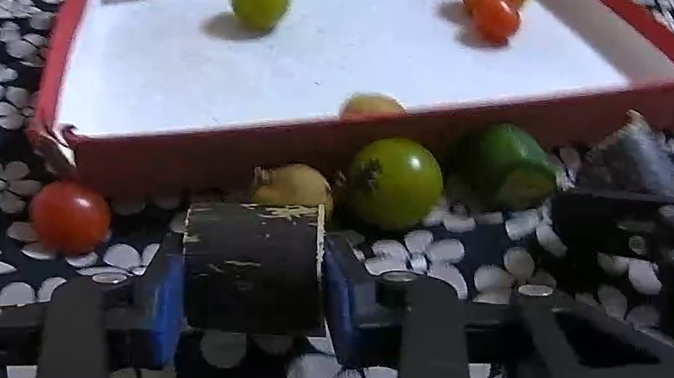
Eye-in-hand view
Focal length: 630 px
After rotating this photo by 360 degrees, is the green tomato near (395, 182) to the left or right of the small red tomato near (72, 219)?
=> right
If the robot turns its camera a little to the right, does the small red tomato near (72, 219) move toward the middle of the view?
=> no
